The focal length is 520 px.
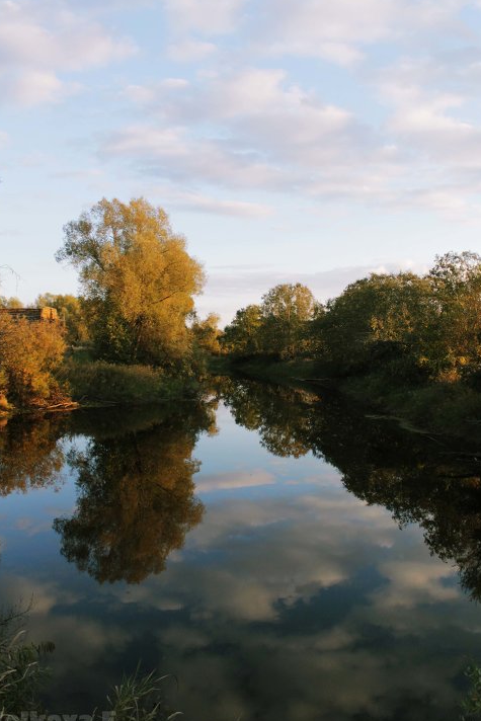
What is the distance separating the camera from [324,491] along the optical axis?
17108 mm

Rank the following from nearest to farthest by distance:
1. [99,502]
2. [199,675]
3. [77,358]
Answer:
1. [199,675]
2. [99,502]
3. [77,358]

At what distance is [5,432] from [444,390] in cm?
2199

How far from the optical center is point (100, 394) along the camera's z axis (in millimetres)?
36696

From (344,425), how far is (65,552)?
20586mm

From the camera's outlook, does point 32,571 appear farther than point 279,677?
Yes

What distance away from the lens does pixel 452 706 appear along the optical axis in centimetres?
668

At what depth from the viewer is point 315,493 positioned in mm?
16898

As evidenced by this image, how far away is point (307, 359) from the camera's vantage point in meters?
78.3

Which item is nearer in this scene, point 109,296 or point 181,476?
point 181,476

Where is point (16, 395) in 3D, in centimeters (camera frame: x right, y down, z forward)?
(-1370, 213, 3149)

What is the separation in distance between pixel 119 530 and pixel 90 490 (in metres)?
4.13

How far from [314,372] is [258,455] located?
47.2m

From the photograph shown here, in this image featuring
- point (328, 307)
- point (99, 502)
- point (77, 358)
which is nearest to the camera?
point (99, 502)

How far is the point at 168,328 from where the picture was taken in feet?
134

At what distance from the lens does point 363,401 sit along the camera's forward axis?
4049cm

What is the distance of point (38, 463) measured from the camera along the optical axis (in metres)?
19.6

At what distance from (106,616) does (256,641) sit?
100 inches

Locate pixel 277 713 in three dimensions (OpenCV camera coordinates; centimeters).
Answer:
(45, 429, 644)

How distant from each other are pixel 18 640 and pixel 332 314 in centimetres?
5152

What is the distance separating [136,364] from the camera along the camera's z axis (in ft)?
133

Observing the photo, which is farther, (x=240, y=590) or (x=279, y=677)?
(x=240, y=590)

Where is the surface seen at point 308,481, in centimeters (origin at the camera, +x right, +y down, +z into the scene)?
(240, 428, 1854)
